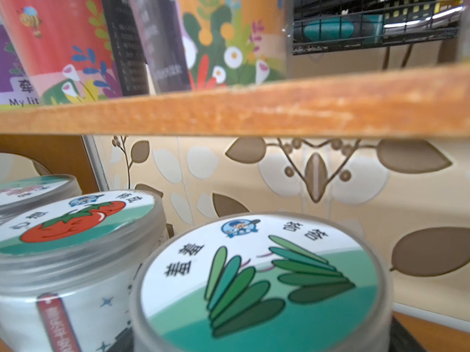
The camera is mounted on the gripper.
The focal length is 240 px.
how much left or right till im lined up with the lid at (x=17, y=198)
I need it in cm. left 17.5cm
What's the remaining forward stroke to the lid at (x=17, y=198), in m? 0.087m
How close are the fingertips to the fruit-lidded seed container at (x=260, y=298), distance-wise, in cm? 3.4cm
